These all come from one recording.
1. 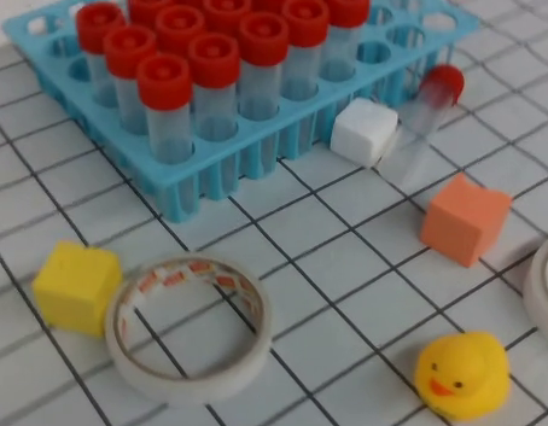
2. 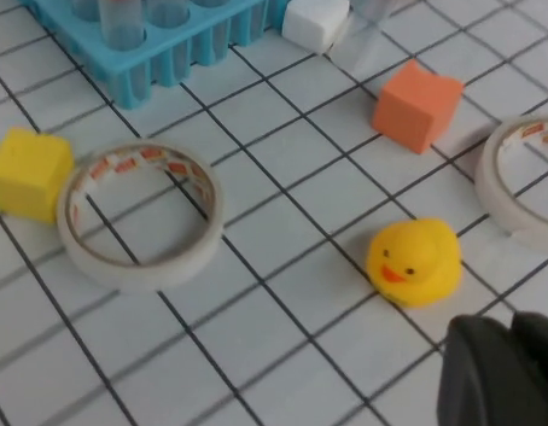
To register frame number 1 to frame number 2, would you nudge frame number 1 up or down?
Up
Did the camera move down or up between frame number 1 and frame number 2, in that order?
Down
